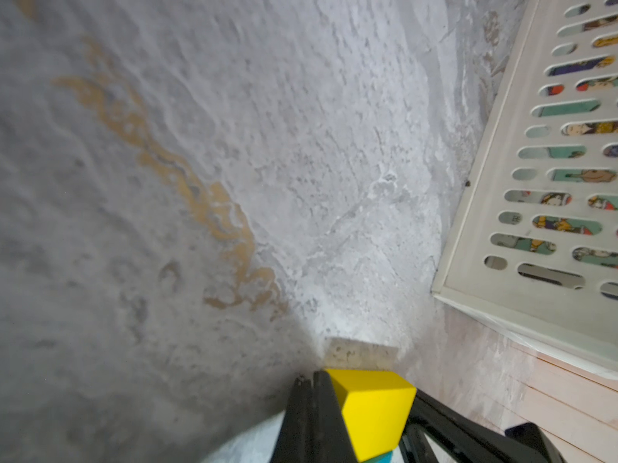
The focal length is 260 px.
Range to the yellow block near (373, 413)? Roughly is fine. 0.10m
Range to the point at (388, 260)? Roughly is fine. 0.12m
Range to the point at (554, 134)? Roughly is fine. 0.14m
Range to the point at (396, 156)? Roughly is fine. 0.11m
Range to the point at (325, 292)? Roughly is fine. 0.10m
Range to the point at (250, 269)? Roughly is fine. 0.07m
